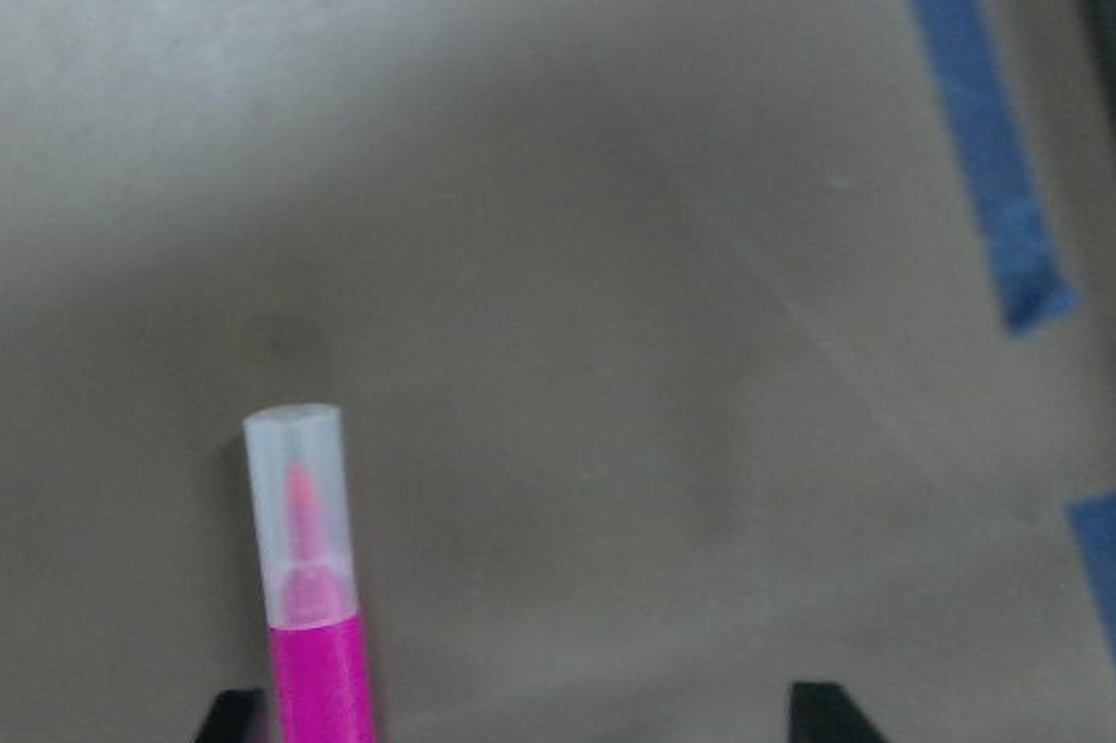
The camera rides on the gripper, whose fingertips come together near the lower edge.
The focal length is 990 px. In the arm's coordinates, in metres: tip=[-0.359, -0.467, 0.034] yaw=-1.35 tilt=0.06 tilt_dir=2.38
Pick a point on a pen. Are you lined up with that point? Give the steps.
Pen: at (322, 671)
Where the gripper would land: (518, 623)
Error right in the image ≈ -0.038 m
Error up in the image ≈ -0.006 m
Image right, in the arm's axes = (cos(yaw), sin(yaw)) = (cos(-1.35), sin(-1.35)) = (0.219, -0.976)
Image up, in the arm's axes = (-sin(yaw), cos(yaw)) = (0.976, 0.219)
Move = error right · image right + error up · image up = -0.038 · (0.219, -0.976) + (-0.006) · (0.976, 0.219) = (-0.014, 0.036) m
Target = tip + move = (-0.359, -0.467) + (-0.014, 0.036) = (-0.373, -0.431) m
Length of the move = √((-0.014)² + 0.036²) = 0.039 m
Lined up (within 0.02 m)? 0.039 ≥ 0.02, so no
